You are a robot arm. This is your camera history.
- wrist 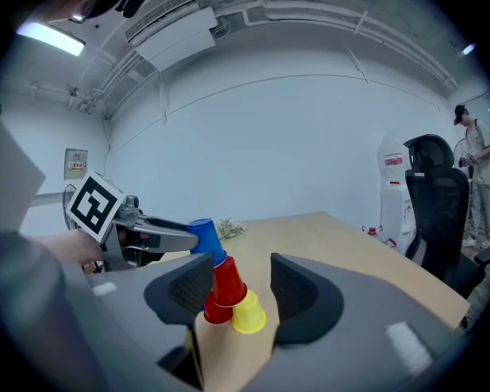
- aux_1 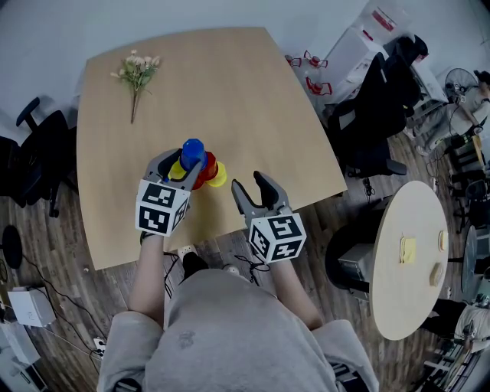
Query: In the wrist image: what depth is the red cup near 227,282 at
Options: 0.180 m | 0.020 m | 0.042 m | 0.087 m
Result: 0.180 m
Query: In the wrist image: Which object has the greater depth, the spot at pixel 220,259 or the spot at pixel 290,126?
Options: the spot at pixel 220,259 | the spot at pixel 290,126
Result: the spot at pixel 290,126
